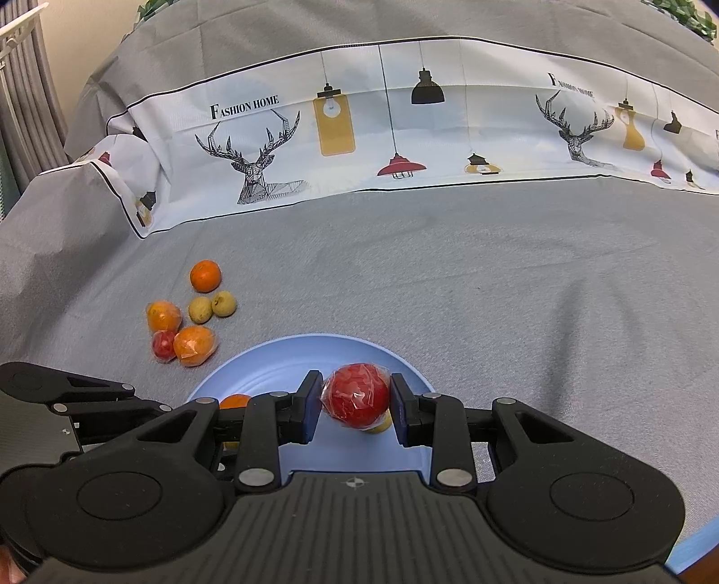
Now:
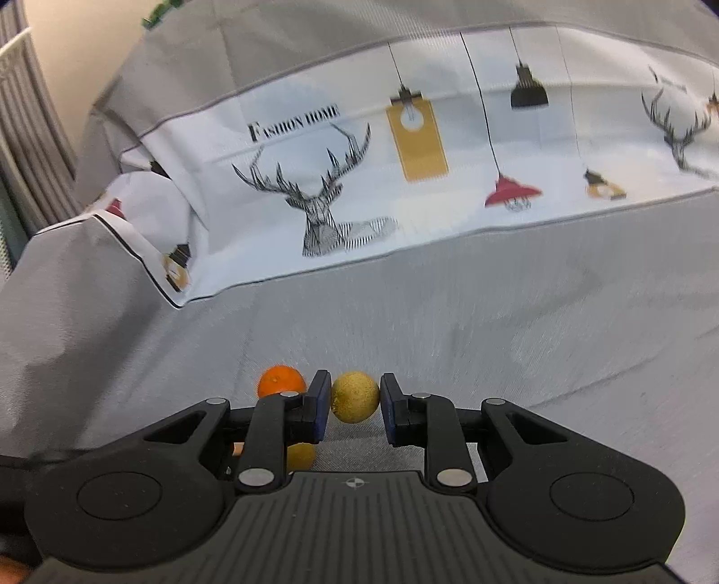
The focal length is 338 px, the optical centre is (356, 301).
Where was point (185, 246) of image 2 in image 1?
[153, 194]
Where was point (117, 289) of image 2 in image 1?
[101, 217]
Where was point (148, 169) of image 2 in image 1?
[131, 132]
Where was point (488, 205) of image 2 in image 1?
[379, 175]
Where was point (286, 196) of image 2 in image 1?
[232, 161]
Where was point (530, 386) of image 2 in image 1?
[362, 279]
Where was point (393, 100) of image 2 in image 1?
[319, 94]
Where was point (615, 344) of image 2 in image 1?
[436, 261]
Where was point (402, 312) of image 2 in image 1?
[292, 237]
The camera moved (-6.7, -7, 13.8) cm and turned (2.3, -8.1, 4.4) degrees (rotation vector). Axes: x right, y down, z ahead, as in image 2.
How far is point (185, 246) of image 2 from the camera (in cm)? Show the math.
Same point in image 1: (153, 194)
Lens distortion: too large to triangulate
Estimated depth ≈ 43.9 cm
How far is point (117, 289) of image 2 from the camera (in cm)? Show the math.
Same point in image 1: (101, 217)
Lens distortion: too large to triangulate
Estimated depth ≈ 31.1 cm
